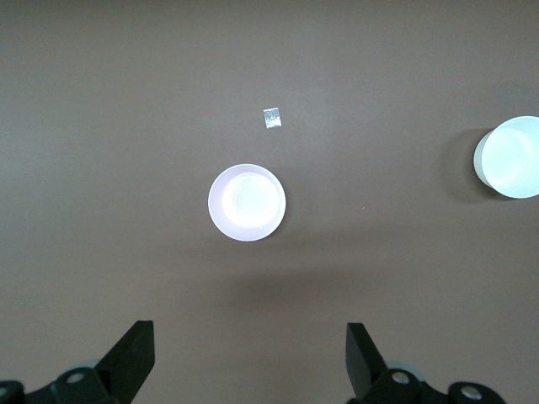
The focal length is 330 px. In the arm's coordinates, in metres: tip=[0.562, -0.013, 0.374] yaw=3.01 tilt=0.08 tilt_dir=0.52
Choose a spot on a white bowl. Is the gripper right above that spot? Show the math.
White bowl: at (246, 199)
Going straight down, the gripper lands at: (280, 212)
Gap right in the image ≈ -0.056 m
Gap up in the image ≈ 0.020 m
Image right, in the arm's axes = (cos(yaw), sin(yaw)) = (cos(3.01), sin(3.01)) = (-0.991, 0.131)
Image up, in the arm's axes = (-sin(yaw), cos(yaw)) = (-0.131, -0.991)
Move = gap right · image right + gap up · image up = -0.056 · (-0.991, 0.131) + 0.020 · (-0.131, -0.991) = (0.053, -0.027) m
Goal = tip + move = (0.562, -0.013) + (0.053, -0.027) = (0.615, -0.040) m
Distance to move = √(0.053² + (-0.027)²) = 0.059 m
Lined up (within 0.02 m)? 0.059 ≥ 0.02, so no
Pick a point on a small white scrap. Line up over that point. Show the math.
Small white scrap: at (272, 115)
Going straight down, the gripper lands at: (280, 212)
Gap right in the image ≈ -0.010 m
Gap up in the image ≈ 0.156 m
Image right, in the arm's axes = (cos(yaw), sin(yaw)) = (cos(3.01), sin(3.01)) = (-0.991, 0.131)
Image up, in the arm's axes = (-sin(yaw), cos(yaw)) = (-0.131, -0.991)
Move = gap right · image right + gap up · image up = -0.010 · (-0.991, 0.131) + 0.156 · (-0.131, -0.991) = (-0.011, -0.156) m
Goal = tip + move = (0.562, -0.013) + (-0.011, -0.156) = (0.551, -0.169) m
Distance to move = √((-0.011)² + (-0.156)²) = 0.156 m
Lined up before moving (within 0.02 m)? 0.156 ≥ 0.02, so no
